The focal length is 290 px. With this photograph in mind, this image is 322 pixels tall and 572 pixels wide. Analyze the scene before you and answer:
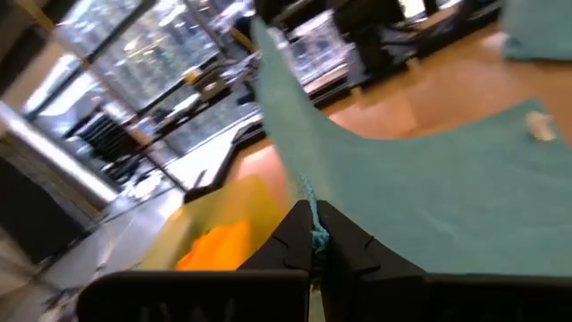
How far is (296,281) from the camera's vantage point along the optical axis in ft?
0.114

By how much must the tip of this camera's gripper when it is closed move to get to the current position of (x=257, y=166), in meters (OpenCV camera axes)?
(-0.072, -0.013, 0.472)

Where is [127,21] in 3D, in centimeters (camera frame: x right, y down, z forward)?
(-176.4, -156.2, 313.2)

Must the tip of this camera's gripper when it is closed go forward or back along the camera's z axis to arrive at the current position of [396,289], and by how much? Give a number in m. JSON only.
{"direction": "back", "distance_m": 0.065}

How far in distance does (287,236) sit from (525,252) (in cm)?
22.3

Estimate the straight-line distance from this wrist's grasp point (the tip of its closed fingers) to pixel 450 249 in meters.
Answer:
0.189

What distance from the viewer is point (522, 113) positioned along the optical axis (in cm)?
29.8

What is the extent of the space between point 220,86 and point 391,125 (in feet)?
5.374

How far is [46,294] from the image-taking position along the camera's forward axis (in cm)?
308.8

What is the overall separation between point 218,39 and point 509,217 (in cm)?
334.1

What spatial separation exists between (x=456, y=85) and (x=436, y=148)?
0.423 ft

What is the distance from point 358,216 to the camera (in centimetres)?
30.2

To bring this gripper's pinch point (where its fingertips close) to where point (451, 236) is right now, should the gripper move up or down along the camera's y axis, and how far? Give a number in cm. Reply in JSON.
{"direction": "down", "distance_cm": 4.4}

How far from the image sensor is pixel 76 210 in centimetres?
414.2

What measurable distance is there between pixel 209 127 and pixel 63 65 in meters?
1.851

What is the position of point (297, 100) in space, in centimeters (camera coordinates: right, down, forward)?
(0.6, -4.2, 19.0)

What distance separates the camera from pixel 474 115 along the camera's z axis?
33.6 centimetres

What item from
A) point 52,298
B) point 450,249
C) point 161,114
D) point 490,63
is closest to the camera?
point 450,249

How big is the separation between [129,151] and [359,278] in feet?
8.488

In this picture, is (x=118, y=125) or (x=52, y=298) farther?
(x=52, y=298)

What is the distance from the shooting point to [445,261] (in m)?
0.236

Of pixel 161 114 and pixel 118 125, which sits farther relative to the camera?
pixel 161 114

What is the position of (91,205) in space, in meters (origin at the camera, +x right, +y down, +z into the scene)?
(-3.030, 0.636, 4.409)

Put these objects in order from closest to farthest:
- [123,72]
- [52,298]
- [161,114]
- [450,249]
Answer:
[450,249] < [161,114] < [52,298] < [123,72]

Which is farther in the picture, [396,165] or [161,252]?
[161,252]

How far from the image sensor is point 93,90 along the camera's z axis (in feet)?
11.843

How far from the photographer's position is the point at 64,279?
344.4cm
